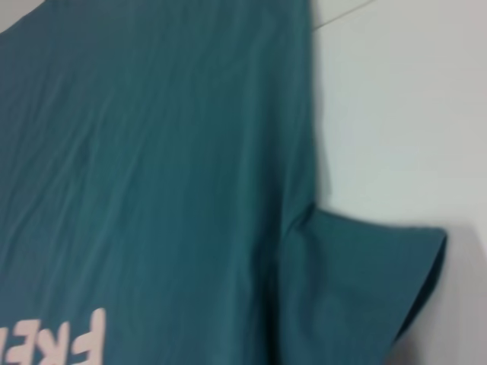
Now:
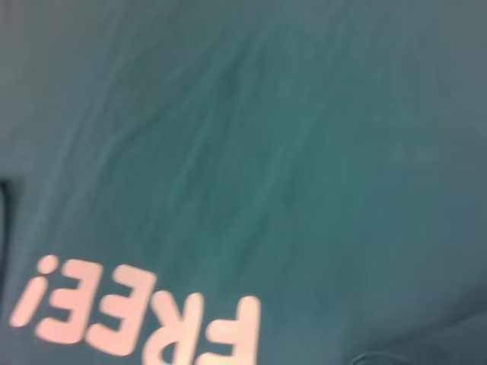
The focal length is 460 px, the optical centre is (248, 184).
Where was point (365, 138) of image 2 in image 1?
[165, 159]
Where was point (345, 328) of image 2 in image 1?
[158, 305]
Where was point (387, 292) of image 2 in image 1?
[183, 266]
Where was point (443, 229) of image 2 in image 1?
[214, 204]
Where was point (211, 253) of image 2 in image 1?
[73, 287]
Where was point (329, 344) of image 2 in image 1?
[148, 322]
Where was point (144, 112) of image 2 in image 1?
[30, 200]
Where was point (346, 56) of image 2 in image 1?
[152, 105]
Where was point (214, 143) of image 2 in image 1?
[73, 204]
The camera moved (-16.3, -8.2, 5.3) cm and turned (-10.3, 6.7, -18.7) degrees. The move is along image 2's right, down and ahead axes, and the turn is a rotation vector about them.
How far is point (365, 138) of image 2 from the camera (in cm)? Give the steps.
Same point in image 1: (165, 159)
Lens distortion: small
Corrected for the turn = (165, 159) rotated by (10.3, -6.7, 18.7) degrees = (132, 38)
Parallax in x = 132 − 365 = -233 px
Pixels from centre = 132 − 248 = -116 px
Depth = (focal length × move right − pixels from centre × move ahead) / parallax = (460 × (-16.3) − (-116) × 5.3) / (-233) = (-7498 − (-614.8)) / (-233) = -6883.2 / (-233) = 29.5 cm
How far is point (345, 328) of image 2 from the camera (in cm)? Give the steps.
Same point in image 1: (158, 305)
Lens distortion: small
Corrected for the turn = (158, 305) rotated by (10.3, -6.7, 18.7) degrees = (83, 180)
Parallax in x = 83 − 345 = -262 px
Pixels from centre = 83 − 248 = -165 px
Depth = (focal length × move right − pixels from centre × move ahead) / parallax = (460 × (-16.3) − (-165) × 5.3) / (-262) = (-7498 − (-874.5)) / (-262) = -6623.5 / (-262) = 25.3 cm
